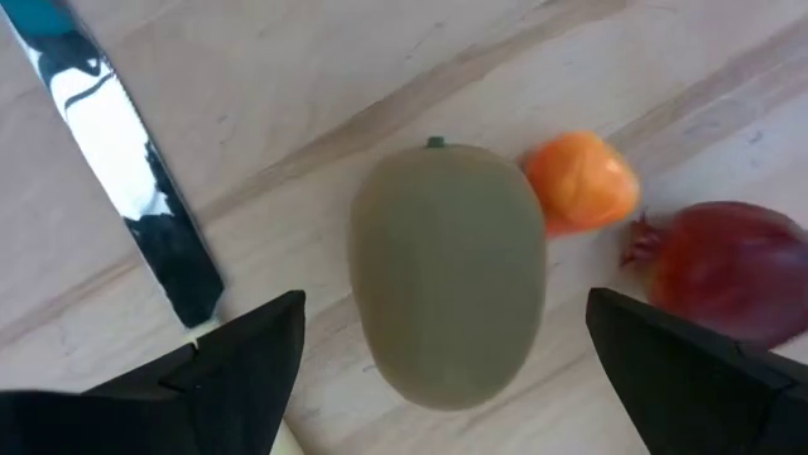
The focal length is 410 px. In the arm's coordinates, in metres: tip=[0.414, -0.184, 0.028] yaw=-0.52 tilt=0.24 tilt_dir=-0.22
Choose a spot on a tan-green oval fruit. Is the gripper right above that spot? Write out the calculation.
Tan-green oval fruit: pixel (447, 225)
Spot straight below the gripper: (444, 302)
Offset right in the image ≈ -0.005 m
Offset up in the image ≈ 0.025 m
Image right, in the arm's axes = (cos(yaw), sin(yaw)) = (cos(-0.52), sin(-0.52)) = (0.868, -0.497)
Image up, in the arm's axes = (-sin(yaw), cos(yaw)) = (0.497, 0.868)
Move = offset right × image right + offset up × image up = -0.005 × (0.868, -0.497) + 0.025 × (0.497, 0.868) = (0.008, 0.024) m
Goal = tip + move = (0.414, -0.184) + (0.008, 0.024) = (0.422, -0.160) m
Distance to move = √(0.008² + 0.024²) = 0.025 m
Lined up (within 0.02 m)? 0.025 ≥ 0.02, so no
